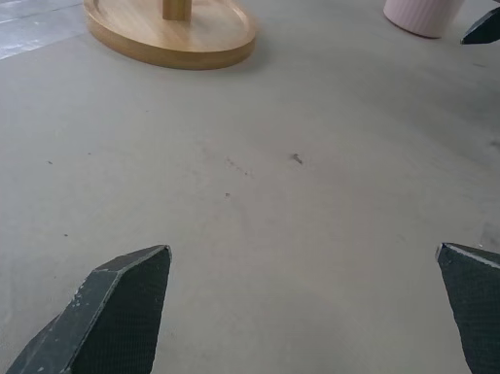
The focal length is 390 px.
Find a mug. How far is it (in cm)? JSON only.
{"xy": [424, 15], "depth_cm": 36.8}
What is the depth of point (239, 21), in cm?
28.9
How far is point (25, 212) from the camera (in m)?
0.149
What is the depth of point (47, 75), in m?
0.207
